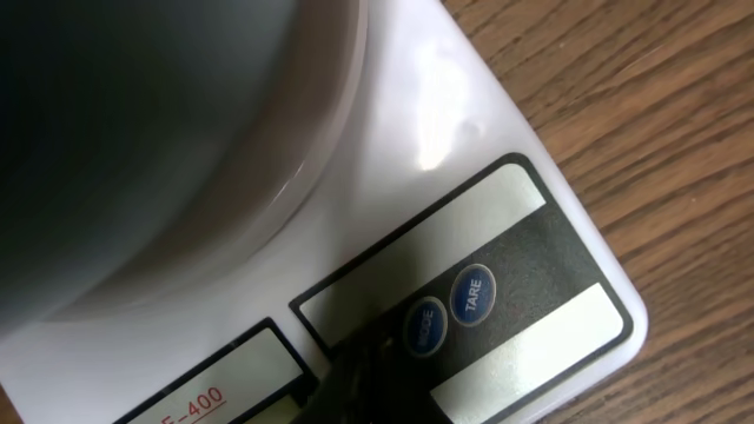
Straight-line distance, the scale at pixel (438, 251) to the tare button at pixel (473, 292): 0.013 m.
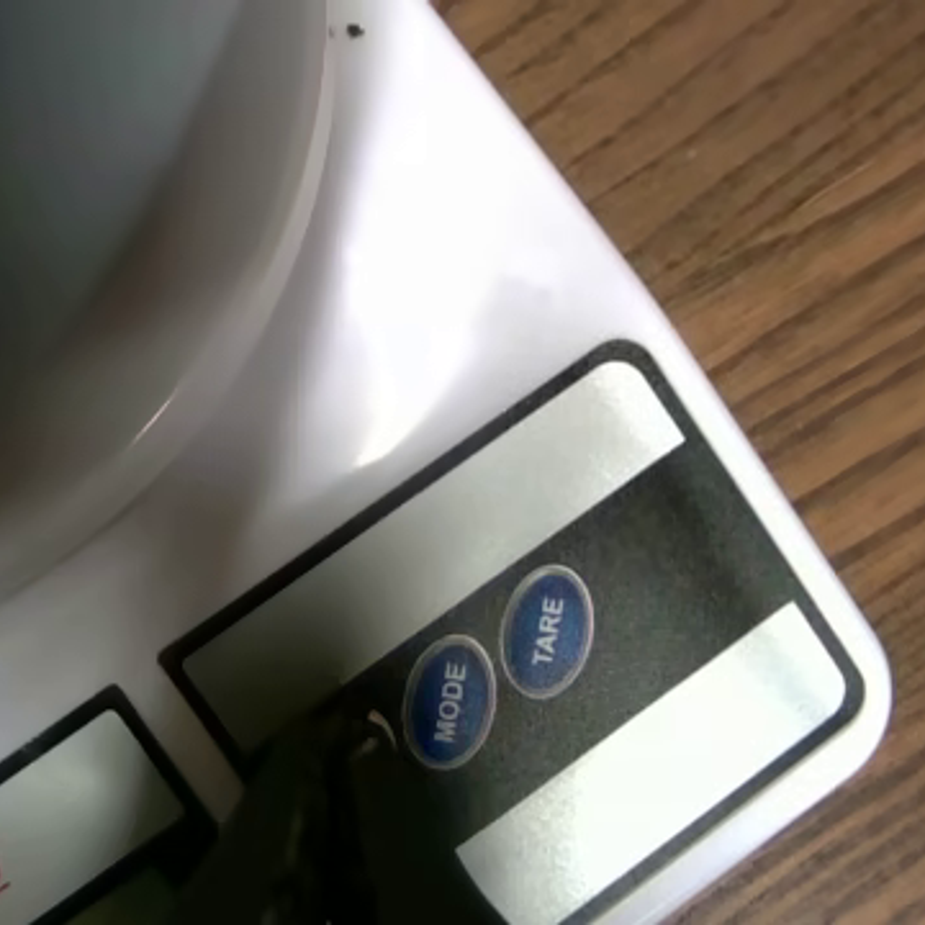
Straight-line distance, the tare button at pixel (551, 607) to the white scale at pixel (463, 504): 0.016 m.
